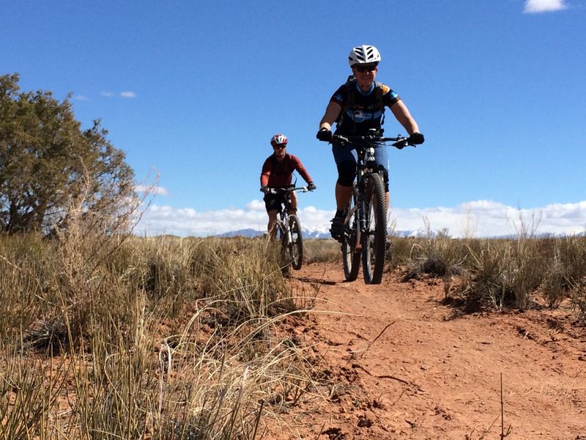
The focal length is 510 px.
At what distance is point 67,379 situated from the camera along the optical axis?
117 inches

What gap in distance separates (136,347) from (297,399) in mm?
978

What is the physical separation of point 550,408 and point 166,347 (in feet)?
8.42

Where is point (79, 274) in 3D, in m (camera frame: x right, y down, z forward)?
(-1.65, 0.42, 3.96)

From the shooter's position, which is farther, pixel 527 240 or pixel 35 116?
pixel 35 116

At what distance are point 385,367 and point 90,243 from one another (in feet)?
9.99

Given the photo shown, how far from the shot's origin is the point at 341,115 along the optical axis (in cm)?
583

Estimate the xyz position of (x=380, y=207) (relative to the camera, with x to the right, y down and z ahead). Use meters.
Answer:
(0.87, -0.13, 5.14)

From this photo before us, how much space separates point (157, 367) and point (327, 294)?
380 cm

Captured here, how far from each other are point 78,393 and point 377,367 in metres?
2.24

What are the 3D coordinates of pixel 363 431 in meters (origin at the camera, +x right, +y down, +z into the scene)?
(0.37, 1.10, 2.68)

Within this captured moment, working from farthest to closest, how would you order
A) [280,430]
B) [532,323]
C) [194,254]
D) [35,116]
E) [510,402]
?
[35,116] → [194,254] → [532,323] → [510,402] → [280,430]

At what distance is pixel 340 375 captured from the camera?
3.34 metres

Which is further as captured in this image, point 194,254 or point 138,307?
point 194,254

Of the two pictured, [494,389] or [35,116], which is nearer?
[494,389]

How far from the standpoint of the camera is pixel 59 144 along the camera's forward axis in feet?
74.7

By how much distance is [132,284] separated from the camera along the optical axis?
15.4ft

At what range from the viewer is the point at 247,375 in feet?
8.14

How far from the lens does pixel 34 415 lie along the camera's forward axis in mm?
2006

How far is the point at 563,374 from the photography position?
416 cm

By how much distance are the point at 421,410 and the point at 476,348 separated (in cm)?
192

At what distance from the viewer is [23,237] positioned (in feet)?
30.3

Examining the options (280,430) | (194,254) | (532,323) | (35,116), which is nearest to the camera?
(280,430)
